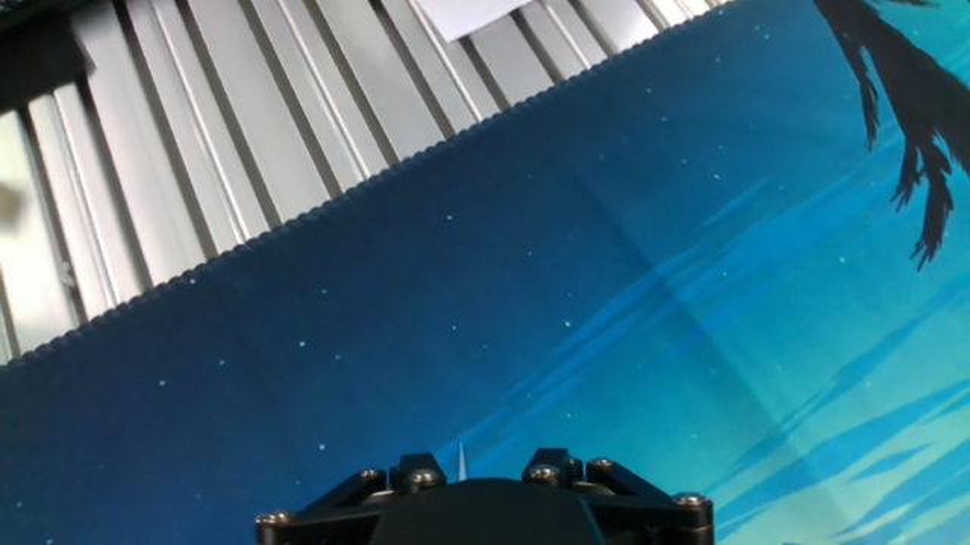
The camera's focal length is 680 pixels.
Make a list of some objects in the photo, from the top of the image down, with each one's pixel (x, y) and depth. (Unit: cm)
1. black plastic part: [43, 55], 46.8 cm
2. blue desk mat: [723, 258], 39.5 cm

